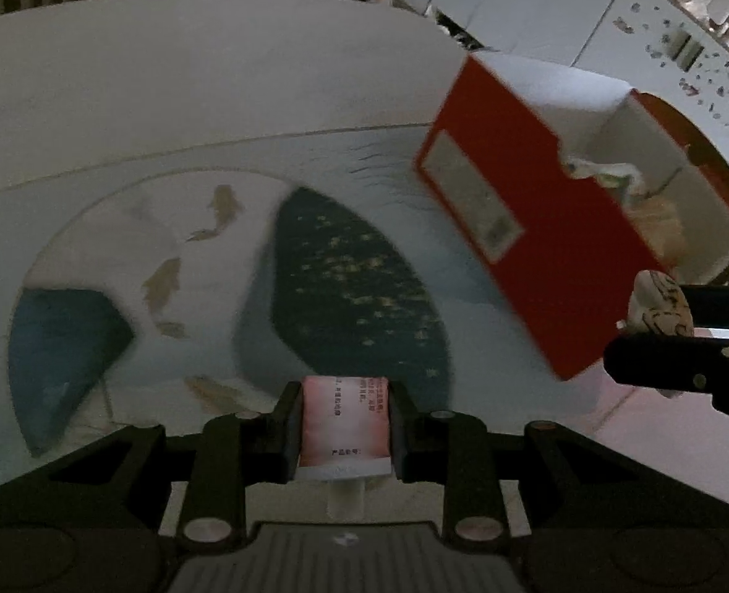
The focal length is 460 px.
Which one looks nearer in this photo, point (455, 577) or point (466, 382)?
point (455, 577)

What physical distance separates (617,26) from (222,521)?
2179 millimetres

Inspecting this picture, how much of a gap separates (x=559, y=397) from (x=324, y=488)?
6.59 inches

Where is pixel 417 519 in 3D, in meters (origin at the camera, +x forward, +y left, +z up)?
(0.210, -0.027, -0.110)

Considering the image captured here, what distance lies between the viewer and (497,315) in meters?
0.30

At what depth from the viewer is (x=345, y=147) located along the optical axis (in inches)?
13.76

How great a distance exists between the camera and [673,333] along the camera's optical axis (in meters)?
0.14

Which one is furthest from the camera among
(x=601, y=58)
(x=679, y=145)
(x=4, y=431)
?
(x=601, y=58)

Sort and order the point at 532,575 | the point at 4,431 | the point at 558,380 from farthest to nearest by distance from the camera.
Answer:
the point at 558,380 → the point at 4,431 → the point at 532,575

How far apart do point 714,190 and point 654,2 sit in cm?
167.8

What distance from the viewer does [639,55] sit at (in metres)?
1.50

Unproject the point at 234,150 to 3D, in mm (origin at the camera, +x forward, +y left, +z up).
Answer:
(308, 91, 103)

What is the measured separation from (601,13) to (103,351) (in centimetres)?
218.4

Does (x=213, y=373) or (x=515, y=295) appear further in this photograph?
(x=515, y=295)

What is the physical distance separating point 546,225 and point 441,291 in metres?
0.08

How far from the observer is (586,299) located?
10.13 inches

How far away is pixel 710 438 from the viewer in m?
0.31

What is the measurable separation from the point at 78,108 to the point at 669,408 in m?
0.53

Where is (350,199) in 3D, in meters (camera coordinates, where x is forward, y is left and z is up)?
(0.318, 0.010, 0.068)

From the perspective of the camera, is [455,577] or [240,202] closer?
[455,577]

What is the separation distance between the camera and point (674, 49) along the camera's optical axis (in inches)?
53.42

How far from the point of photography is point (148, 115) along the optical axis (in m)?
0.30

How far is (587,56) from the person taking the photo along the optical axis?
5.570 ft
